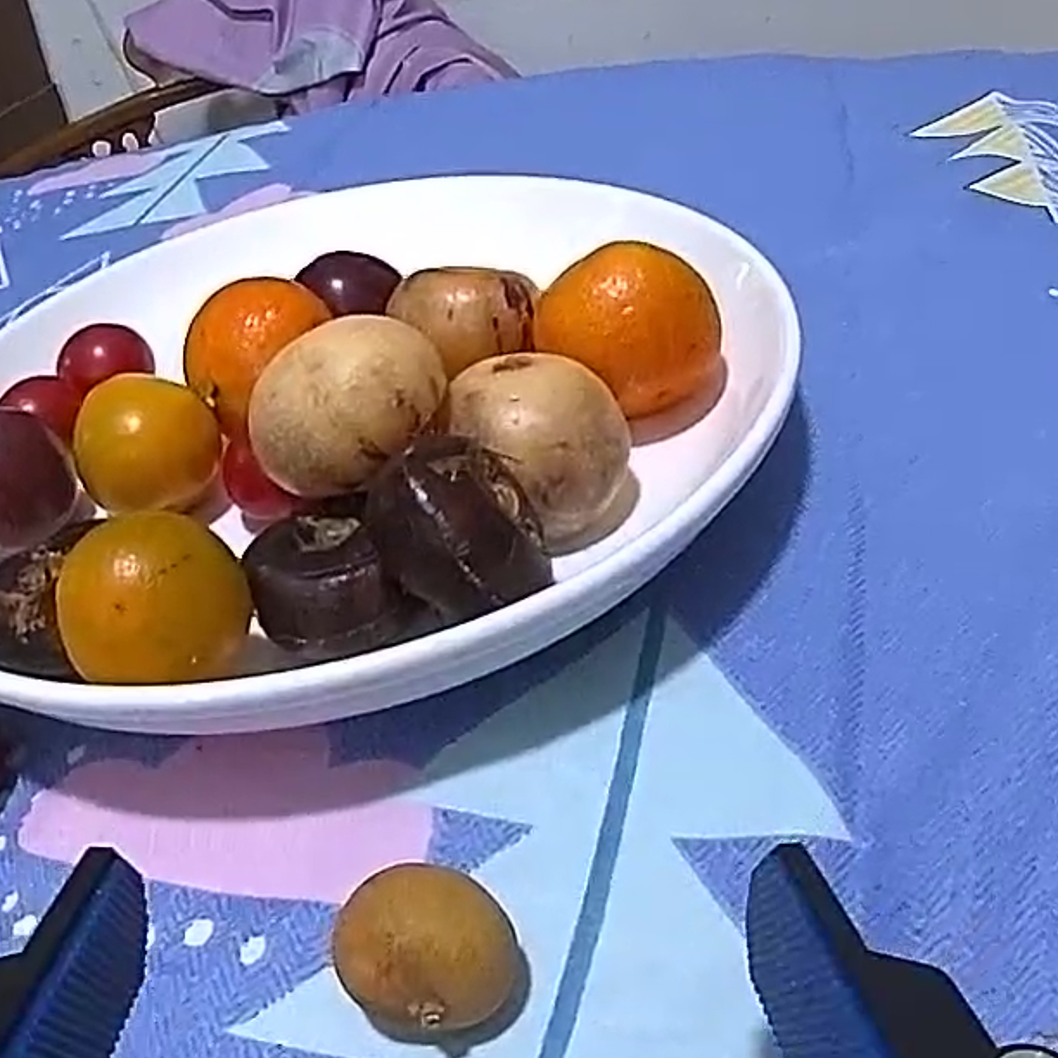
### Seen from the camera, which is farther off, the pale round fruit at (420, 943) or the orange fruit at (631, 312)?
the orange fruit

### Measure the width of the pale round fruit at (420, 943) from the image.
about 2.9 cm

